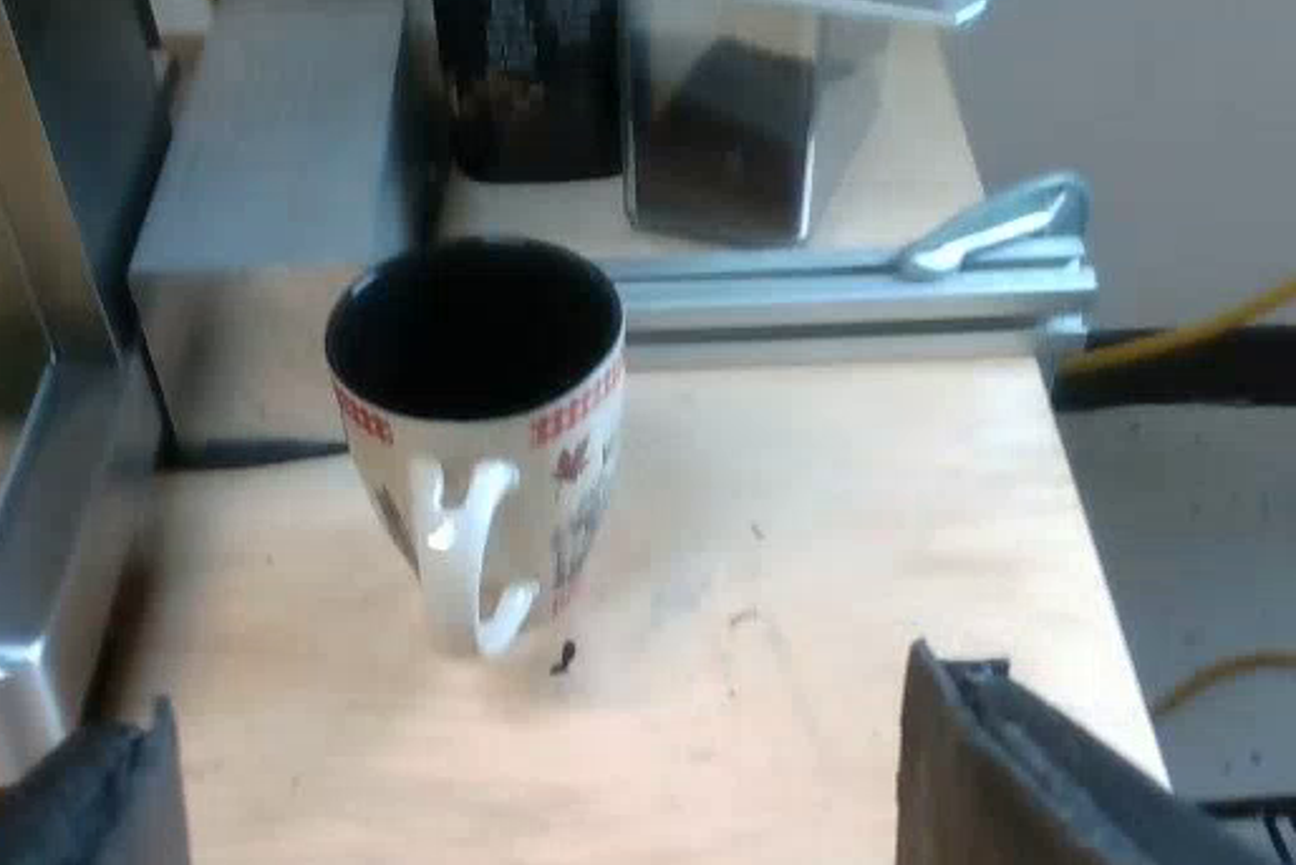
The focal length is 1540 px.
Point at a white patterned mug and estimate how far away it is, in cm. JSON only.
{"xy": [477, 427], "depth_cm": 39.5}
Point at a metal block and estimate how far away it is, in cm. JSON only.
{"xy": [288, 162], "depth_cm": 52.8}
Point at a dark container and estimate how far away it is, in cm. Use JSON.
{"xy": [515, 11], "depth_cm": 59.0}
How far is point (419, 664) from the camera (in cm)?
46.6
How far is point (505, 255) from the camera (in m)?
0.44
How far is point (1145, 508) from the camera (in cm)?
157.9
